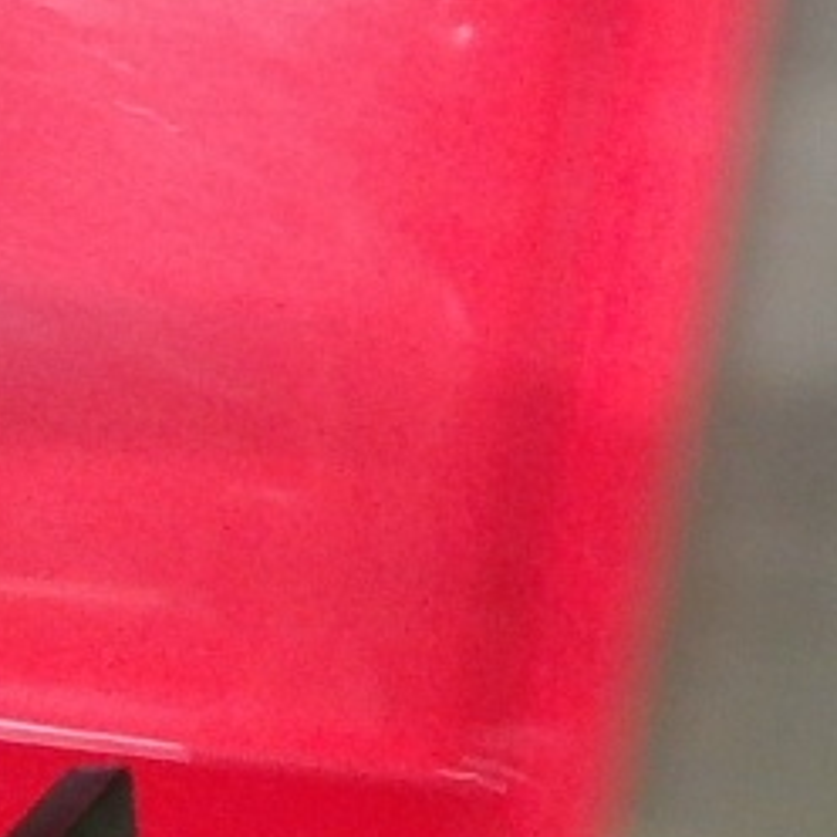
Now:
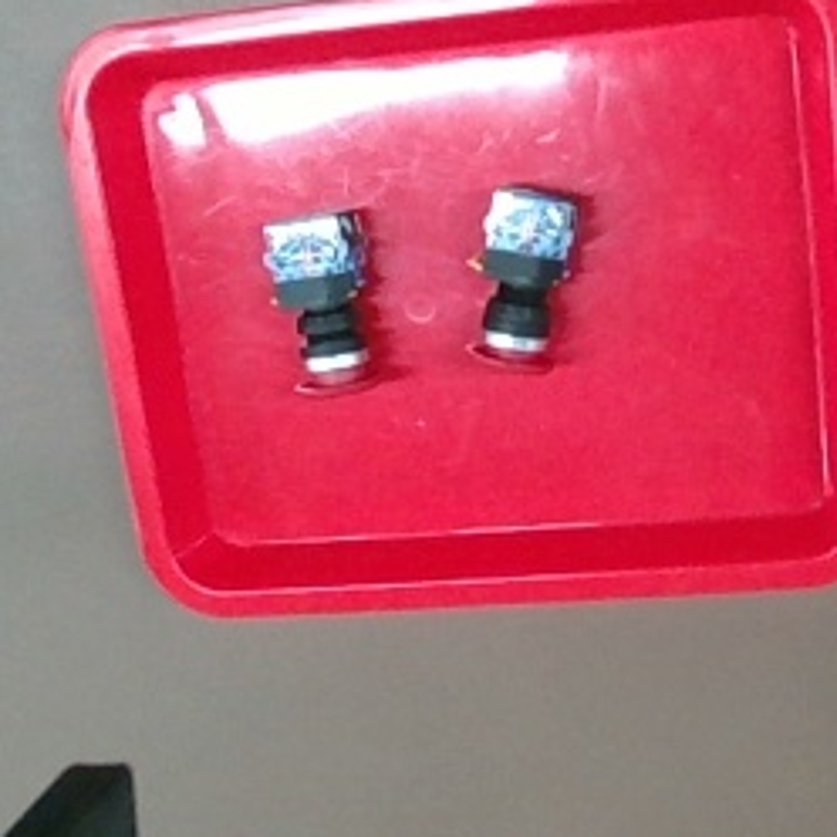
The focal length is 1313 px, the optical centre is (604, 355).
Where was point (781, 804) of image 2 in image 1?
out of view
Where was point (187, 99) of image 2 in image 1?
out of view
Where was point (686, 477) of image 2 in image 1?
[260, 682]
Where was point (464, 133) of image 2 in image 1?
out of view
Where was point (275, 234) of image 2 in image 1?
out of view
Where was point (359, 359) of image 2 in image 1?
out of view
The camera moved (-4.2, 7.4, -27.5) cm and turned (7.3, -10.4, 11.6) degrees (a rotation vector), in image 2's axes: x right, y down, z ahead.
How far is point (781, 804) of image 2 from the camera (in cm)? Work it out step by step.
Same point in image 1: out of view, so can't triangulate
Estimated depth ≈ 62.0 cm
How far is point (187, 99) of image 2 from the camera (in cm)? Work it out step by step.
Same point in image 1: out of view, so can't triangulate
Estimated depth ≈ 57.0 cm
